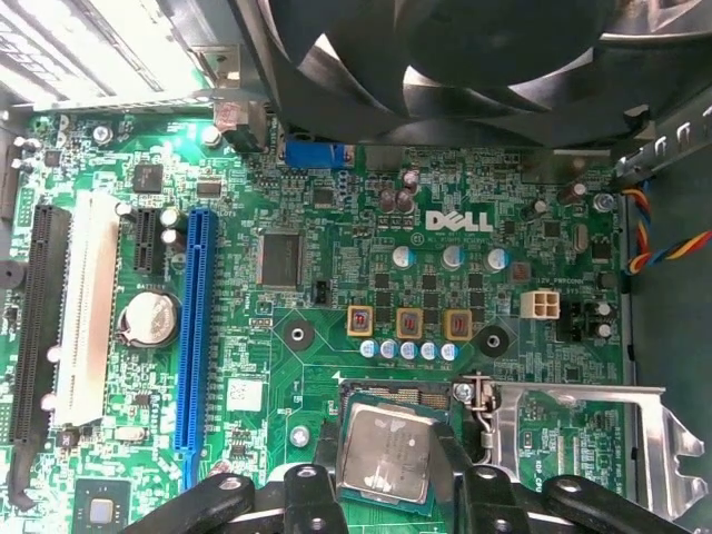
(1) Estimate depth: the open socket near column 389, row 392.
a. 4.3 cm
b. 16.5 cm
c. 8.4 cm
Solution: b. 16.5 cm
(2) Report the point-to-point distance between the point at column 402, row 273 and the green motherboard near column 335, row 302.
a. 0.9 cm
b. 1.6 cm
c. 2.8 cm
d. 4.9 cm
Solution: c. 2.8 cm
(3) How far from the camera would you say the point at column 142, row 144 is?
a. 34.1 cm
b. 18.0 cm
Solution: b. 18.0 cm
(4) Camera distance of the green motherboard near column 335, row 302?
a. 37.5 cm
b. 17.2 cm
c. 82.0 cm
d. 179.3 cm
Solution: b. 17.2 cm
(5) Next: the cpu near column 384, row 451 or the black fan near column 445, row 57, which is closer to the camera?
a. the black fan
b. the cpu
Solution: a. the black fan
